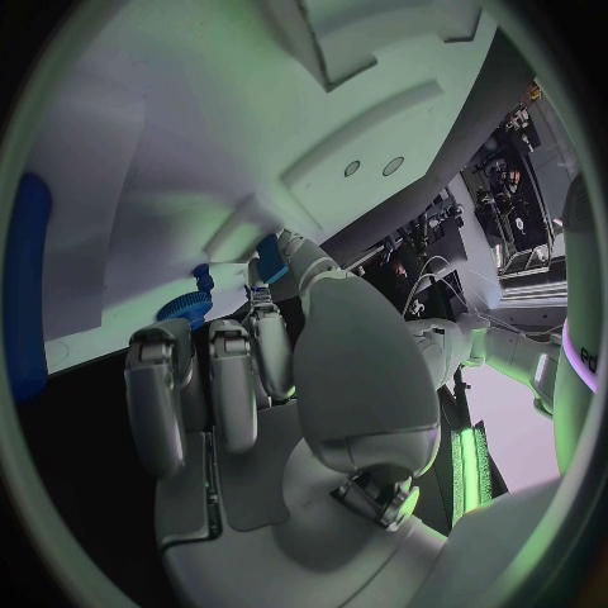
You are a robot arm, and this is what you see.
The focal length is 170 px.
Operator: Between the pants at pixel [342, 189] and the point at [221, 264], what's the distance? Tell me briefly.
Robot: No pants in view, so I can't say.
Operator: Is the point at [322, 155] farther from the camera than the point at [222, 158], or is it the other way around? Tell me briefly.
Robot: The point at [322, 155] is the farther one.
